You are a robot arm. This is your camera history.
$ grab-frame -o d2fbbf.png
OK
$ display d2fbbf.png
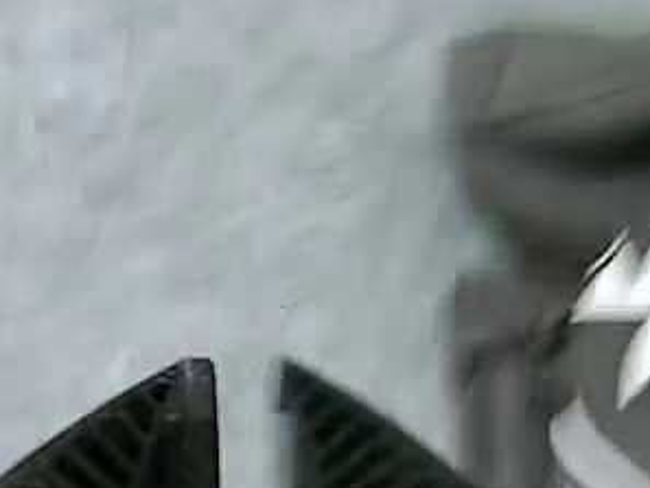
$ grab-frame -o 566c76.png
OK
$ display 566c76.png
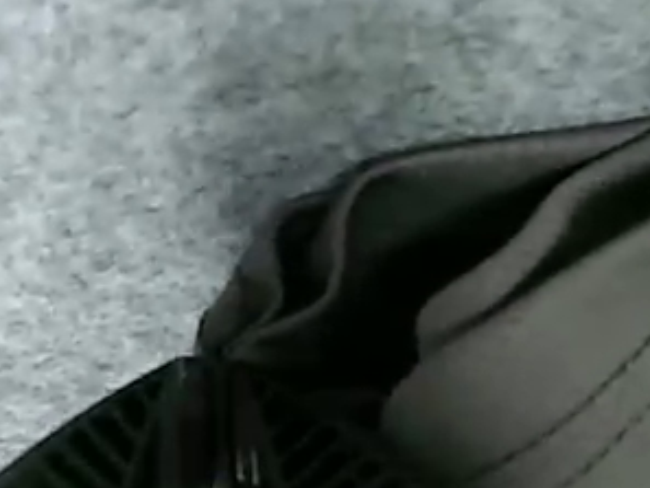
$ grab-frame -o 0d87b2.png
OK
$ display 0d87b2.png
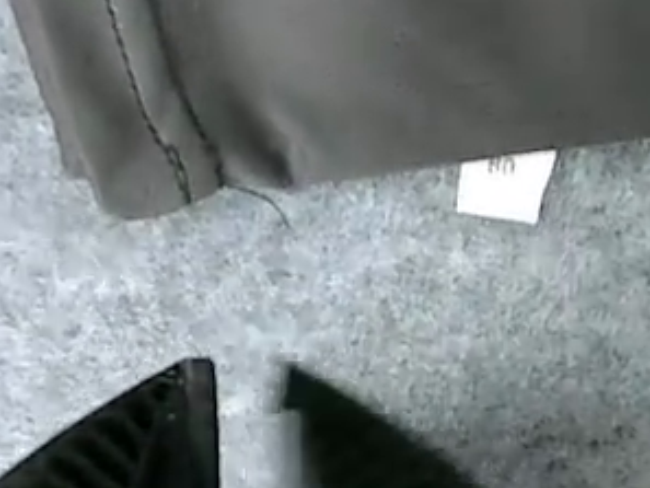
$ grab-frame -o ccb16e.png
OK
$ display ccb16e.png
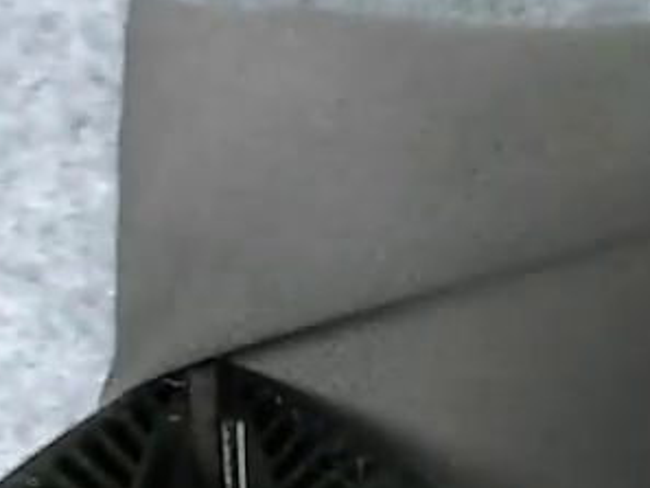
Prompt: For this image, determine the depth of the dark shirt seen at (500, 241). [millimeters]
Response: About 128 mm

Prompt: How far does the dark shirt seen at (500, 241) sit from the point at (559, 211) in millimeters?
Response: About 8 mm

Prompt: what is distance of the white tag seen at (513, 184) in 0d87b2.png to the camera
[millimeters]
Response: About 186 mm

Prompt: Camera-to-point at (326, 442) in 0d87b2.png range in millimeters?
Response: About 112 mm

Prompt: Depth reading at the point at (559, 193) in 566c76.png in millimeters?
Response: About 114 mm

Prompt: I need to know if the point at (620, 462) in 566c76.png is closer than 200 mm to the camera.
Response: Yes

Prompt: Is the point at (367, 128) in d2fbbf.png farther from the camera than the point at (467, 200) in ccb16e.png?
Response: Yes

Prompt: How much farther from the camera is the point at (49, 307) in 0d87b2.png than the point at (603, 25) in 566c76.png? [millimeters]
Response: 84 mm

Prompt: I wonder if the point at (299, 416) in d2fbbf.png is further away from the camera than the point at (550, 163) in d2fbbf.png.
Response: No

